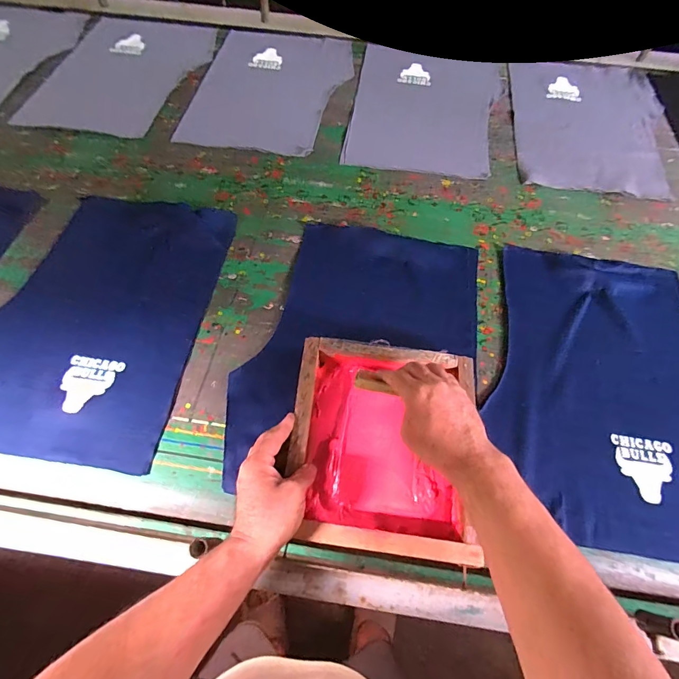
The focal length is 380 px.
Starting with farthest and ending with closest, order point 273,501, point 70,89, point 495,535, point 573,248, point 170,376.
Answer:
1. point 70,89
2. point 573,248
3. point 170,376
4. point 273,501
5. point 495,535

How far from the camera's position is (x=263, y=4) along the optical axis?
3.292 feet

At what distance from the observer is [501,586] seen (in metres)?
0.341

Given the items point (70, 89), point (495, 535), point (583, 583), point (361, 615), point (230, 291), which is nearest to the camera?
point (583, 583)

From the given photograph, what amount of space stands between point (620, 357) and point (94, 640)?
0.747m

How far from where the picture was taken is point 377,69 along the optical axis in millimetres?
945

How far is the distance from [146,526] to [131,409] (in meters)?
0.203

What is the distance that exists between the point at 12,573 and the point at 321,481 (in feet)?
4.773

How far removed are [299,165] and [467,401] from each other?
1.992 feet

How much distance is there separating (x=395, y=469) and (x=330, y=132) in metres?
0.720

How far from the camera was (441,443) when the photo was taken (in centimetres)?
39.2

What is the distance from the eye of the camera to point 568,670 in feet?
0.931

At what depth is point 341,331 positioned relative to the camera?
614mm

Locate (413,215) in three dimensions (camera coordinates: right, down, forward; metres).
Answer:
(0.142, -0.240, 0.735)

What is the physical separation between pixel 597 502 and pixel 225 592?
0.478 meters

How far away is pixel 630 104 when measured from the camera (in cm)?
90.6

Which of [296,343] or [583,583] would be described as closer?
[583,583]

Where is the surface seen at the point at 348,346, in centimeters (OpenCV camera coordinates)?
(1.3, 1.0, 55.2)

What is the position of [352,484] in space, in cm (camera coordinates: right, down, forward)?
(1.8, 19.4, 50.9)

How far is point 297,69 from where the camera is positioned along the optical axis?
3.101 ft

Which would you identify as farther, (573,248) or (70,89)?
(70,89)

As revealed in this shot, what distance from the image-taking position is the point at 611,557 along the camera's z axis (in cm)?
48.3

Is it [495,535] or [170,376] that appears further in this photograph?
[170,376]
